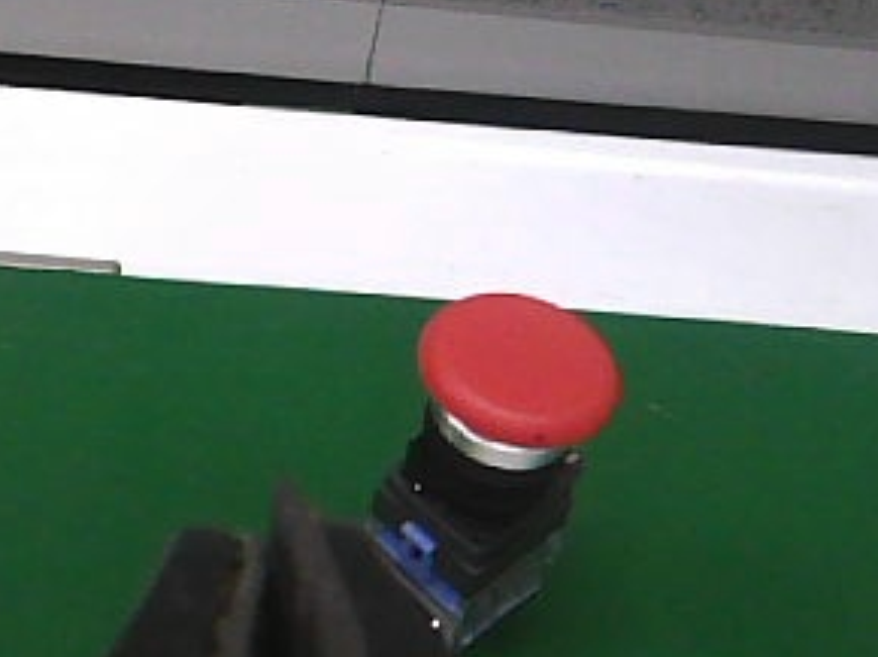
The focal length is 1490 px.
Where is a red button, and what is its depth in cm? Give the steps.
Position in the image: (513, 364)
Edge pixels: (422, 370), (619, 370)
Apparent span = 619 − 422 = 197 px
Actual span ≈ 3.9 cm
Distance = focal length × actual span ÷ apparent span = 1490 × 3.9 ÷ 197 = 29.5 cm
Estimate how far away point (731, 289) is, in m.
0.524
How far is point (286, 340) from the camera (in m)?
0.386
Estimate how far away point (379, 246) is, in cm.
51.9
